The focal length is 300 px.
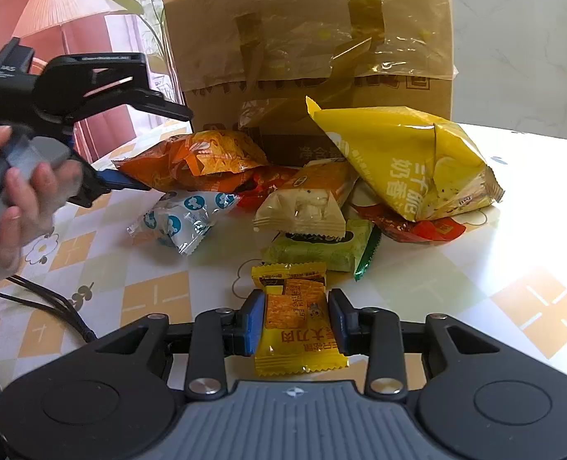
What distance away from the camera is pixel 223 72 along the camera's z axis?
29.0 centimetres

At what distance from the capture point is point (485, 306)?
0.477 feet

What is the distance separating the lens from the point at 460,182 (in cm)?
13.7

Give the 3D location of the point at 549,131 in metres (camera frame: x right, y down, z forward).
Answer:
(1.263, -0.462, 1.005)

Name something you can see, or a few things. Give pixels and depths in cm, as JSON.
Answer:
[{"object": "taped cardboard box", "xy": [310, 32], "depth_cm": 22.7}, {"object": "orange chip bag", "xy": [198, 160], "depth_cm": 22.8}, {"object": "green packet", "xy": [318, 246], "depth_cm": 18.5}, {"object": "checked tablecloth", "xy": [525, 304], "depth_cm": 13.7}, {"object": "cream packet", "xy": [302, 209], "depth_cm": 18.2}, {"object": "blue-and-white packet", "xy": [182, 218], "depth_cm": 22.9}]

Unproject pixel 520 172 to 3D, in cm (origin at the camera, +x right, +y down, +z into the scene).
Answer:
(24.8, -5.9, 25.0)

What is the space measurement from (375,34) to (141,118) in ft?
1.989

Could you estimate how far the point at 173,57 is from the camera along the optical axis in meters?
0.305

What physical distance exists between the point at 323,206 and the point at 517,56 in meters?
1.429

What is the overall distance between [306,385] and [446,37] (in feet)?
0.842

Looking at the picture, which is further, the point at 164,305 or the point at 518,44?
the point at 518,44

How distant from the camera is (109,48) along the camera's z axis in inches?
19.97

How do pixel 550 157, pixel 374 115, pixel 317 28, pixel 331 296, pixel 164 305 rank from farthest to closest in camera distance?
pixel 550 157, pixel 317 28, pixel 164 305, pixel 374 115, pixel 331 296

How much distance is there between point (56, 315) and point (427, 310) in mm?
274

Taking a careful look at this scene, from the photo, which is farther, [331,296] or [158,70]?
[158,70]

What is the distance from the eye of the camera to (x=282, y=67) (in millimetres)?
256

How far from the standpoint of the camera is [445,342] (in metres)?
0.069

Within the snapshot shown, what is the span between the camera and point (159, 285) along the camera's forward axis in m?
0.212
